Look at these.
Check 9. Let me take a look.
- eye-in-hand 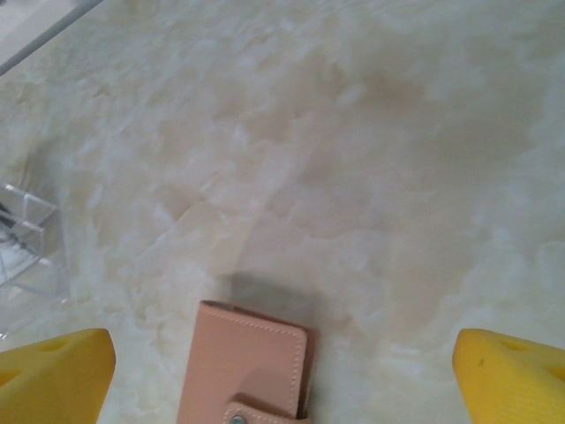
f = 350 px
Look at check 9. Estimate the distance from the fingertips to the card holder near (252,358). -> 9.5 centimeters
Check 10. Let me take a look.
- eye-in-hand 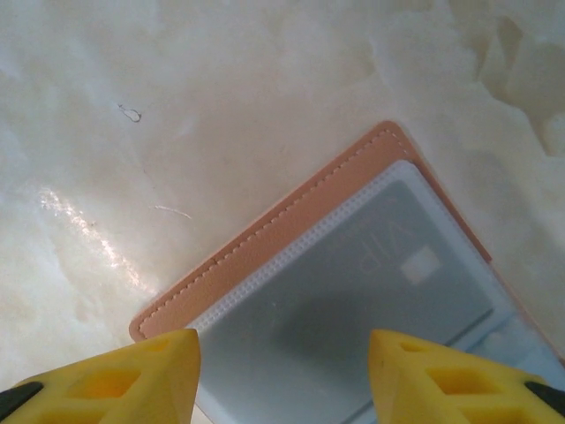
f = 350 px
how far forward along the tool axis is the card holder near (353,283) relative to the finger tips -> 1.7 centimeters
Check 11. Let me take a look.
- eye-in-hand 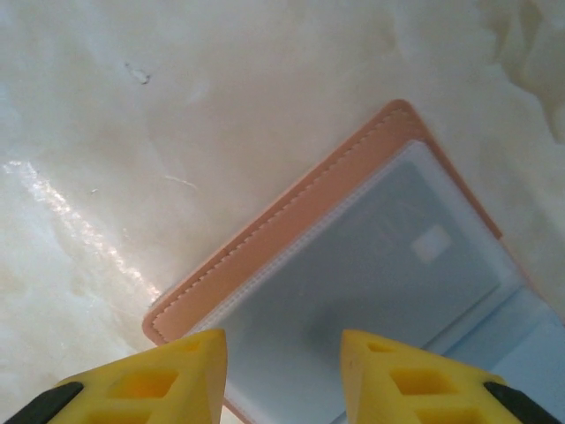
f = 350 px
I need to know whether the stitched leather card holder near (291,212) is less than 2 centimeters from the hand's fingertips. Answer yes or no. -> no
